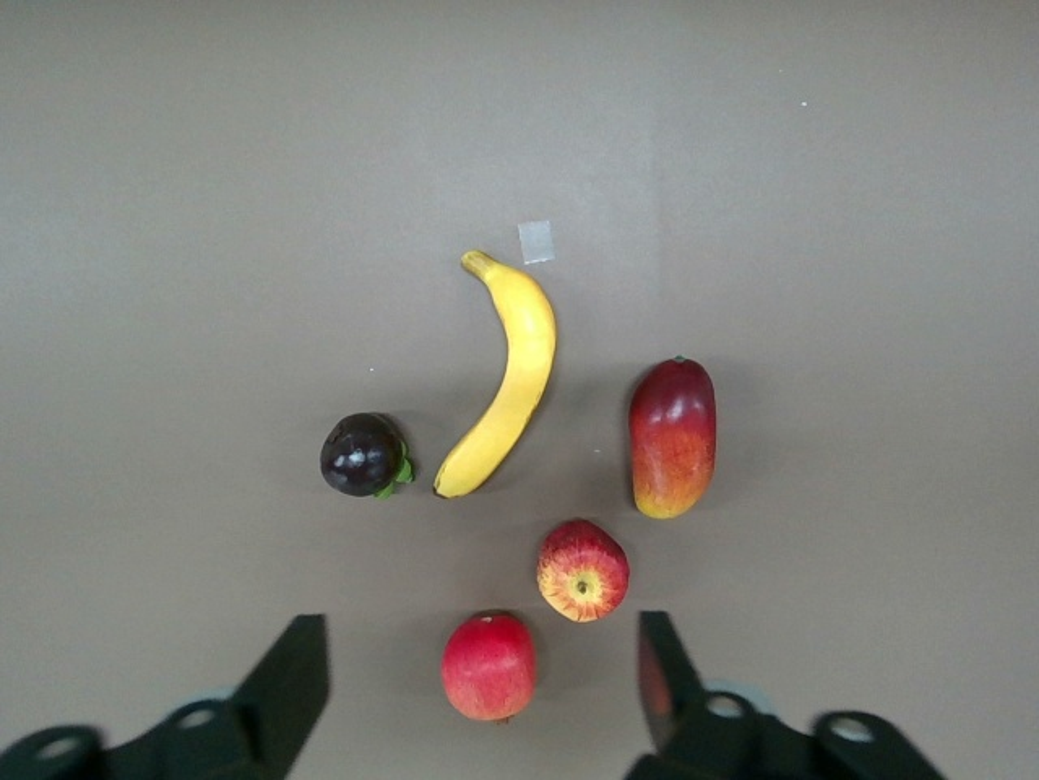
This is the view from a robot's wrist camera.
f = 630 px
What is the direct line distance between the banana at x=525, y=309 and the red apple at x=489, y=667? I need it in centimeters. Roughly is fine. Spell it out. Answer: Twenty-seven centimetres.
Does the red apple at x=489, y=667 fit in 10 centimetres of space side to side? Answer: Yes.
